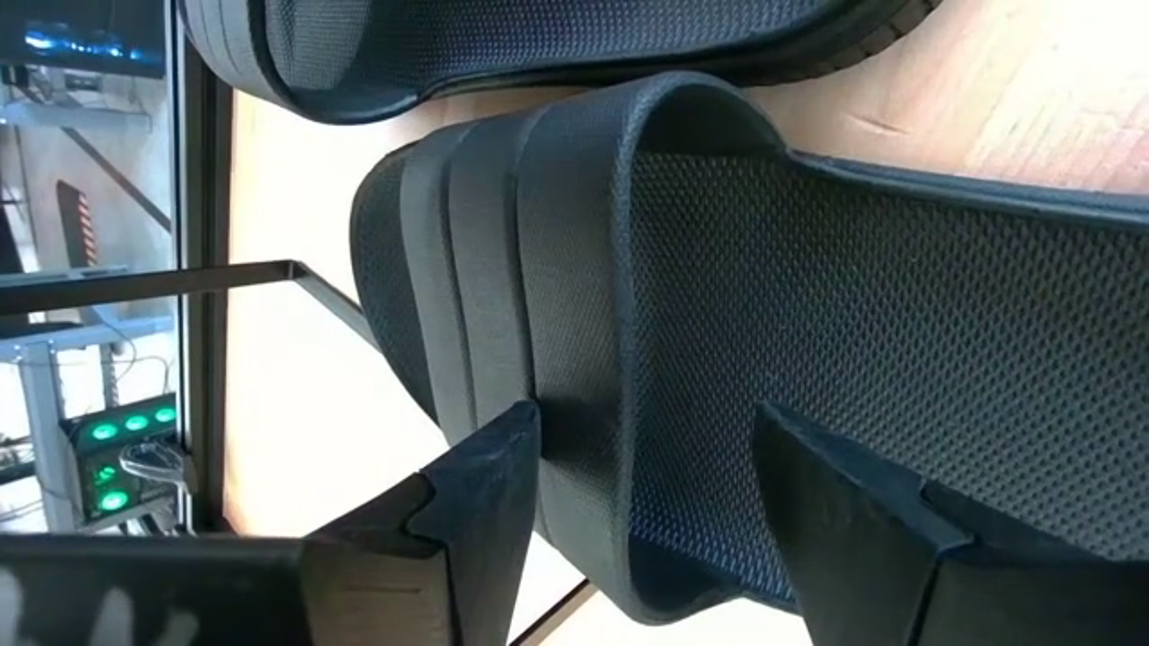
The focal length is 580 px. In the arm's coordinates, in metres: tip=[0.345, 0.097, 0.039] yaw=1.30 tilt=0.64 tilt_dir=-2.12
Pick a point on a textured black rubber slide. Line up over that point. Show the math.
Textured black rubber slide: pixel (345, 60)
Spot straight below the gripper: (633, 429)
Gap right in the image ≈ -0.106 m
Gap up in the image ≈ 0.085 m
Image right, in the arm's axes = (cos(yaw), sin(yaw)) = (cos(1.30), sin(1.30)) = (0.267, 0.964)
Image up, in the arm's axes = (-sin(yaw), cos(yaw)) = (-0.964, 0.267)
Move = gap right * image right + gap up * image up = -0.106 * (0.267, 0.964) + 0.085 * (-0.964, 0.267) = (-0.110, -0.079) m
New position = tip + move = (0.345, 0.097) + (-0.110, -0.079) = (0.235, 0.018) m
Distance to move = sqrt((-0.110)^2 + (-0.079)^2) = 0.135 m
Already lined up (within 0.02 m)? 0.135 >= 0.02, so no
